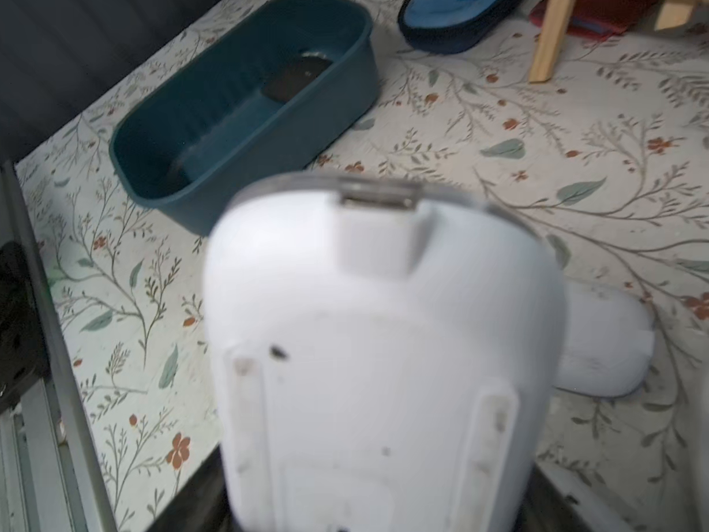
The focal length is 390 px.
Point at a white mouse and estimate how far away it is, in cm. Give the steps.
Pixel: (609, 325)
Edges: (600, 397), (613, 288)
Apparent span = √((613 - 600)² + (397 - 288)²) = 110 px
Real span ≈ 5.0 cm
Depth = focal length · real span / apparent span = 390 · 5.0 / 110 = 17.7 cm
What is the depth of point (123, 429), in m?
0.270
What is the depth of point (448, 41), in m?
0.349
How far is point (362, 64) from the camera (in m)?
0.325
